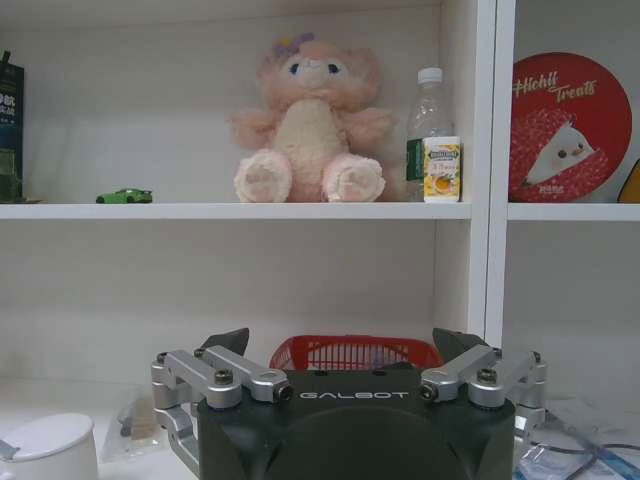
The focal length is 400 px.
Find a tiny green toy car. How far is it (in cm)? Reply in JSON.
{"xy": [125, 195], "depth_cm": 57.4}
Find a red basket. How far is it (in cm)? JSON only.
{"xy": [355, 352], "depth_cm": 69.2}
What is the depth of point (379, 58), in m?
0.651
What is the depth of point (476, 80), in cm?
41.9
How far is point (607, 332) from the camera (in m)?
0.652
